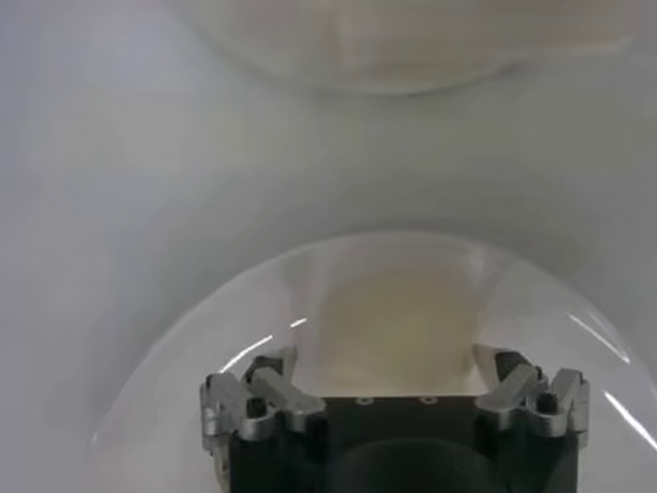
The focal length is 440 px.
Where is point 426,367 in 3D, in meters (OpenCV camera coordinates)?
(0.056, 0.070, 0.250)

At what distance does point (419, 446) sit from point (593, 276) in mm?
169

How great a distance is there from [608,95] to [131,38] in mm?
266

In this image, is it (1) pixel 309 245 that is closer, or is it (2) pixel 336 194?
(1) pixel 309 245

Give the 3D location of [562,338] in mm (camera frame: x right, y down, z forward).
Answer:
(126, 49, 227)

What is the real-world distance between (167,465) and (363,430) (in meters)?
0.135

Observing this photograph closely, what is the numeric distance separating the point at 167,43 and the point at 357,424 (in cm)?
21.6

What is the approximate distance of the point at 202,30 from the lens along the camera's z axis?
0.805 ft

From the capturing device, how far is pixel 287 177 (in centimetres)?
24.2

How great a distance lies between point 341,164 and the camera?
0.793 feet

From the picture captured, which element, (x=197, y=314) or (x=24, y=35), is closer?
(x=197, y=314)

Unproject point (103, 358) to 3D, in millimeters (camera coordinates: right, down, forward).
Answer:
(-116, 58, 240)

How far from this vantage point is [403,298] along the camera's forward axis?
0.226 meters

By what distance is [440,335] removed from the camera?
24.3 centimetres

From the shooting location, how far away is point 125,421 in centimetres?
22.1

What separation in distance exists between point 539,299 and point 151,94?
0.762 feet

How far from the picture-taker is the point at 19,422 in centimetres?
23.9

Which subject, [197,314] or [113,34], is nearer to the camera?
[197,314]

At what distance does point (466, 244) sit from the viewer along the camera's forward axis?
222mm

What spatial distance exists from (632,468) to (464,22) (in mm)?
264

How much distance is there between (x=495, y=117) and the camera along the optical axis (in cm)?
24.1
